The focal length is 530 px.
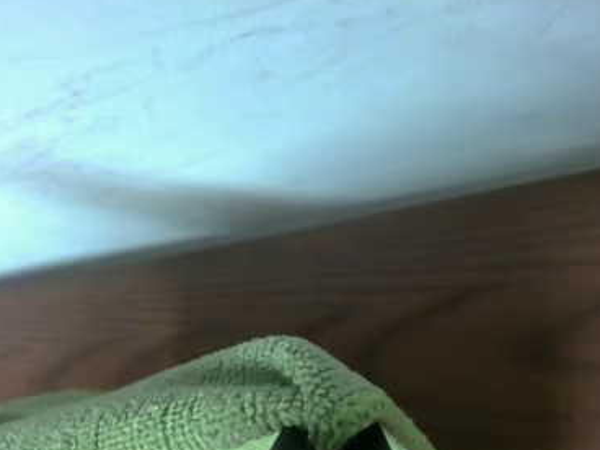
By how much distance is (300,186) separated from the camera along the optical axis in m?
0.388

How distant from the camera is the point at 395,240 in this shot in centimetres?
35.7

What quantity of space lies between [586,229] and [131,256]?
0.381m

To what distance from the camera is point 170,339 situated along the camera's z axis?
41.7 centimetres

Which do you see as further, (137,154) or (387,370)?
(137,154)

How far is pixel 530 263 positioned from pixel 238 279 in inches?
8.28

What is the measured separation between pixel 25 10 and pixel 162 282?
0.748ft

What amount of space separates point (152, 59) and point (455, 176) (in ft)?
0.663

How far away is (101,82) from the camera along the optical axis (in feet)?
1.064

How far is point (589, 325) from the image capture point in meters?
0.279

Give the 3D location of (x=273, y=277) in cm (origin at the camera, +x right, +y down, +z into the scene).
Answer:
(-1.9, 3.9, 39.3)

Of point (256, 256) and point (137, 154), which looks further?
point (256, 256)

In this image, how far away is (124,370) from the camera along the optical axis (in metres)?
0.426

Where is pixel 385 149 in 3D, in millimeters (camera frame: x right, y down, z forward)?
(57, -50, 347)

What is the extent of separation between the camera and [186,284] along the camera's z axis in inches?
16.98

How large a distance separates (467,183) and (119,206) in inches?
10.69

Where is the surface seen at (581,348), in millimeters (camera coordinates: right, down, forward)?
(154, 67, 277)

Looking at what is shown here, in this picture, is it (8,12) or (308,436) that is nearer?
(308,436)

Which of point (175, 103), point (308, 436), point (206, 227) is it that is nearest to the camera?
point (308, 436)

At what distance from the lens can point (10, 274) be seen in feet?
1.850

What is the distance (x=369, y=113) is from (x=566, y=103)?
0.377 ft

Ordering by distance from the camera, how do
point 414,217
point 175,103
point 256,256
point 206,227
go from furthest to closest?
point 206,227, point 256,256, point 414,217, point 175,103

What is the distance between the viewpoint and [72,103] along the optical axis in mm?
342
